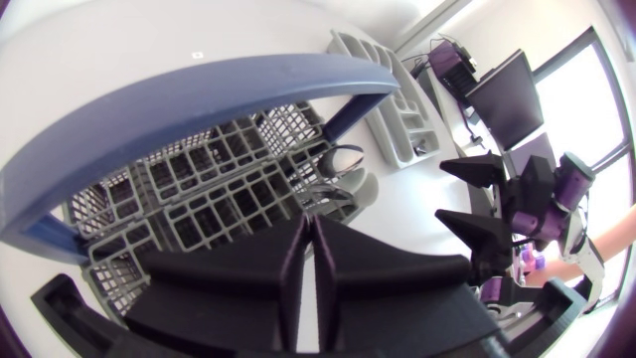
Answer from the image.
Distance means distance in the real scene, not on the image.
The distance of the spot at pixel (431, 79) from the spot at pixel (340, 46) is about 87cm.
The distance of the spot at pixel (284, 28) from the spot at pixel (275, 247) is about 54cm.
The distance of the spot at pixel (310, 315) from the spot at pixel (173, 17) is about 55cm.
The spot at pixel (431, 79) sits 105cm from the camera.
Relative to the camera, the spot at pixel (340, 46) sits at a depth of 46cm.
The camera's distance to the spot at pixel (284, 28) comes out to 47cm.
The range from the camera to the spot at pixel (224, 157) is 14cm.
